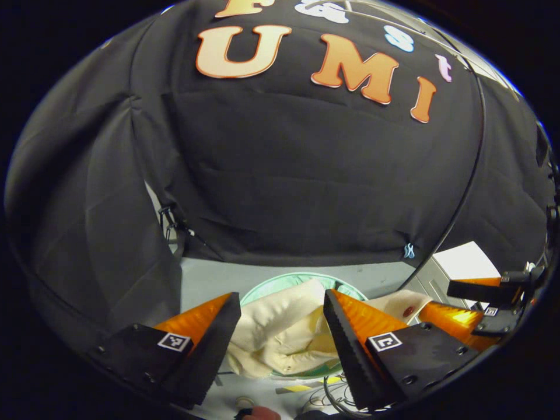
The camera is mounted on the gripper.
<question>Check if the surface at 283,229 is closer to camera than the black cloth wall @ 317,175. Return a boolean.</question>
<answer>False</answer>
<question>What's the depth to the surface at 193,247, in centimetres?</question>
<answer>Roughly 88.6 centimetres from the viewpoint.</answer>
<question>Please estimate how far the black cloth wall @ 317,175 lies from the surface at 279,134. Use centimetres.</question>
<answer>Just about 22.5 centimetres.</answer>
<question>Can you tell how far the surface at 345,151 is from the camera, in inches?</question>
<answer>That's 24.5 inches.</answer>
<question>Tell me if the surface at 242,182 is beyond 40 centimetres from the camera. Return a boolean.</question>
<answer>True</answer>
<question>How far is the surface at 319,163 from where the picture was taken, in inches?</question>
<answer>I'd estimate 25.8 inches.</answer>
